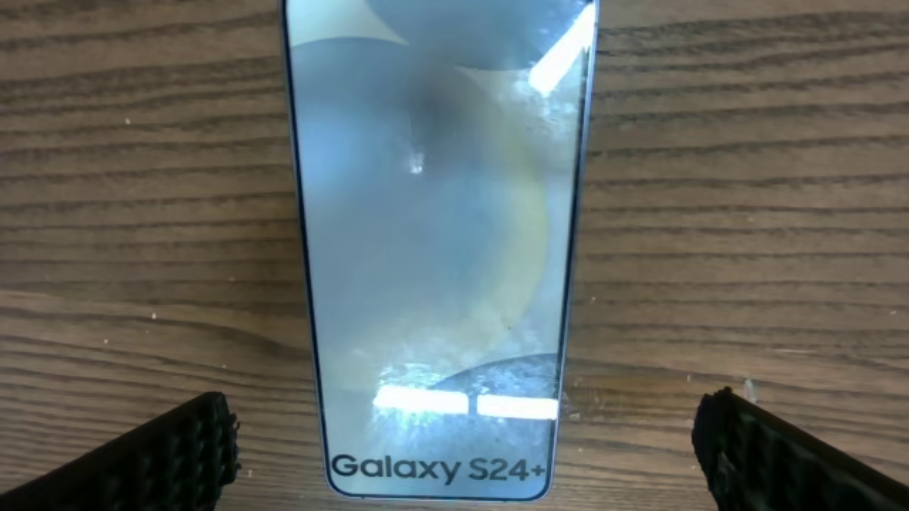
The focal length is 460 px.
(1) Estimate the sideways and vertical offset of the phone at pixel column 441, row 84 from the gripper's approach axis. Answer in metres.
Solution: You'd move 0.003 m to the left and 0.060 m up.
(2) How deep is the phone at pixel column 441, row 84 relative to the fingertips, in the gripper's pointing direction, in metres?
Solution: The phone at pixel column 441, row 84 is 0.049 m ahead.
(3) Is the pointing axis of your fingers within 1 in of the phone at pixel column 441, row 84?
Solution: nope
